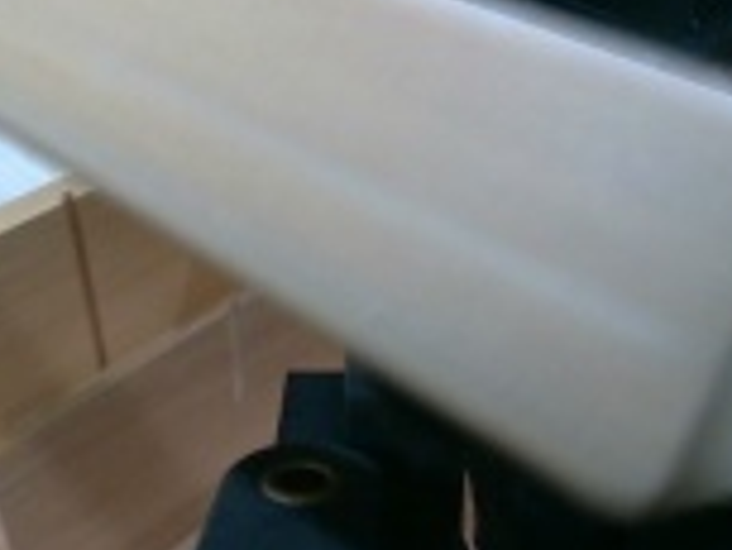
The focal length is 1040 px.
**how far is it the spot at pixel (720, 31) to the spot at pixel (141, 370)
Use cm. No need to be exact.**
about 181 centimeters

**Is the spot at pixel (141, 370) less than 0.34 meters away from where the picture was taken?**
yes

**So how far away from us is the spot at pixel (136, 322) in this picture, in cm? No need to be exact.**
about 33 centimeters

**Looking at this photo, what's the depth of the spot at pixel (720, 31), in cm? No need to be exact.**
about 185 centimeters

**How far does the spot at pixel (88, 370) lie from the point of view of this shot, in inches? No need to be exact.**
about 13 inches

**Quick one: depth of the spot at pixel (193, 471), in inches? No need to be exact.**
about 10 inches

